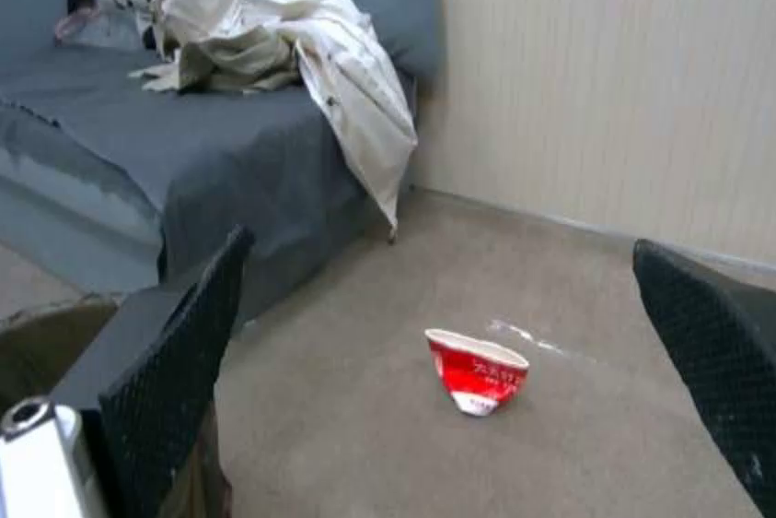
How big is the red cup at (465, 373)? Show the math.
Actual size ≈ 13.0 cm
Endpoints: (435, 366), (519, 388)
Size in pixels = sqrt((519 - 435)^2 + (388 - 366)^2) = 87 px
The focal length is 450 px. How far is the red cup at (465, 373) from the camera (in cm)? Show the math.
Depth = focal length * actual size / size in pixels = 450 * 13.0 / 87 = 67.2 cm
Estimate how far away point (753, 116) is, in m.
0.914
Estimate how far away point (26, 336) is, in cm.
42.3
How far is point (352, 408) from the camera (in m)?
0.709
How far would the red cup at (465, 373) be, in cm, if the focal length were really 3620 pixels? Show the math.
Depth = focal length * actual size / size in pixels = 3620 * 13.0 / 87 = 540.9 cm
